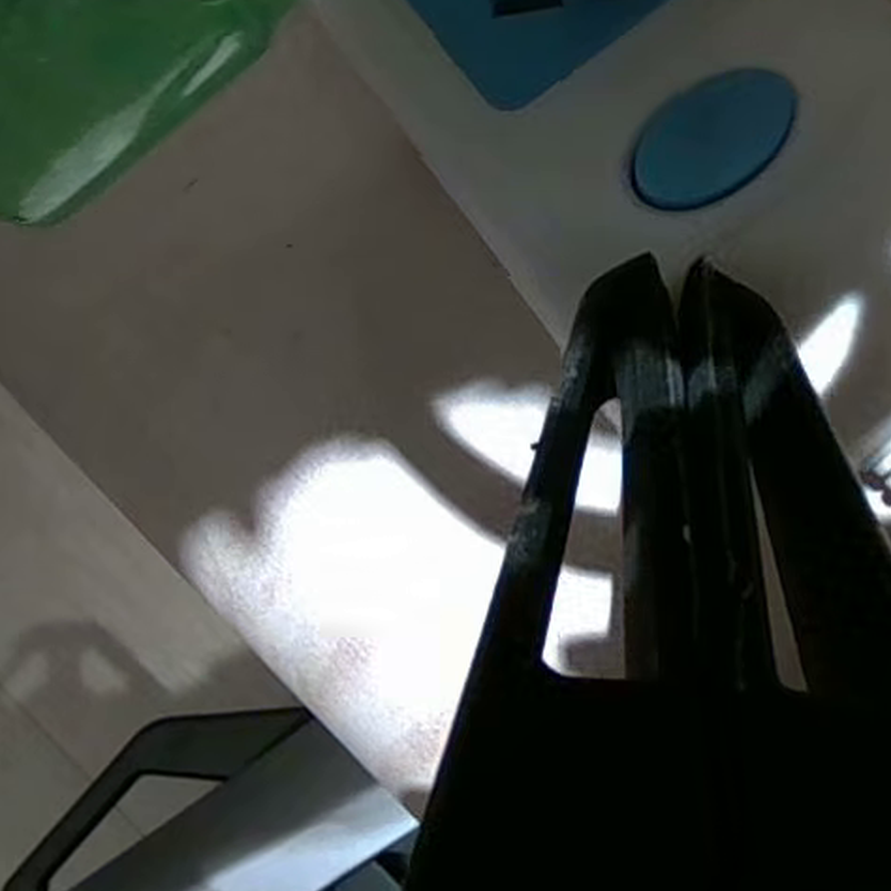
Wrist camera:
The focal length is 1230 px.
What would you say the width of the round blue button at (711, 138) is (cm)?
about 1.3 centimeters
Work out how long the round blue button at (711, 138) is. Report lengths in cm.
about 2.1 centimeters
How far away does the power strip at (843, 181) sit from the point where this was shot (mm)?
about 132 millimeters
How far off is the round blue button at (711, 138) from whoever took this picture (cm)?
about 13.5 centimeters
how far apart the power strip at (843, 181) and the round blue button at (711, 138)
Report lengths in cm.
about 1.5 centimeters
